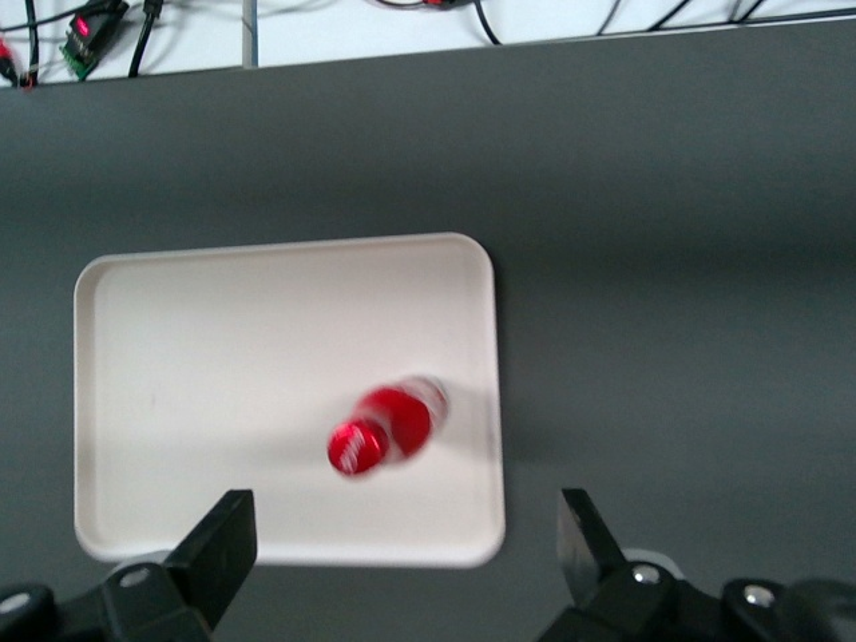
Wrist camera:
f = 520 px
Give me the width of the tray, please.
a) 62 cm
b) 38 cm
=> b
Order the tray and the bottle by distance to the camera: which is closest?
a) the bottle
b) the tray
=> a
